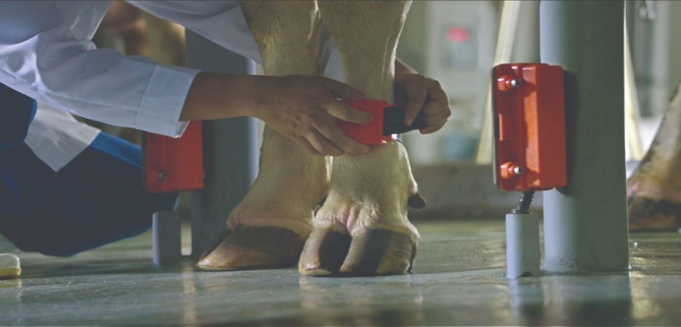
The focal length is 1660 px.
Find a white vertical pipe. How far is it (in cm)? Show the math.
Position in the image: (522, 245)
Edge pixels: (522, 213), (522, 276)
Apparent size = 276 − 213 = 63 px
Real size ≈ 7.3 cm
Distance = focal length × real size ÷ apparent size = 1660 × 7.3 ÷ 63 = 192.3 cm
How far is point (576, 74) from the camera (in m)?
1.95
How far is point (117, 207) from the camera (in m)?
2.58
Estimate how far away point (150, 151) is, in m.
2.25
